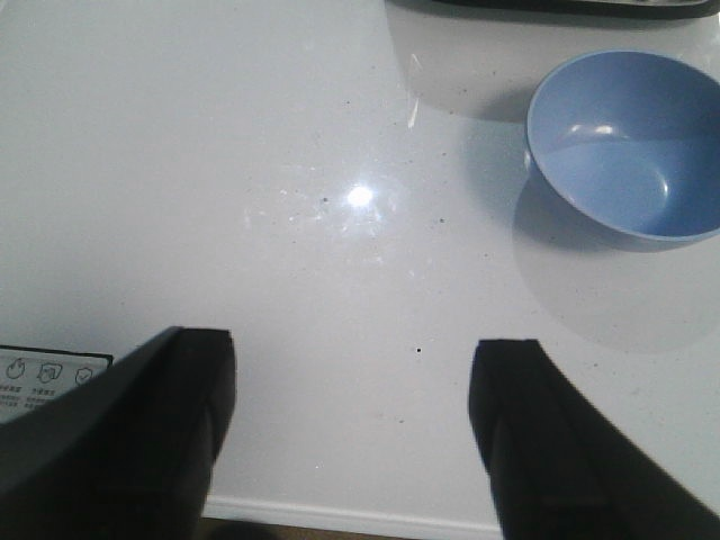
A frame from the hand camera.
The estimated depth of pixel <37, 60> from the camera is 41.5 cm.
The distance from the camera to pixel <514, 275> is 33.9 cm.
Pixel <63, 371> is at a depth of 31.1 cm.
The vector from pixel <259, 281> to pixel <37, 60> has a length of 25.3 cm.
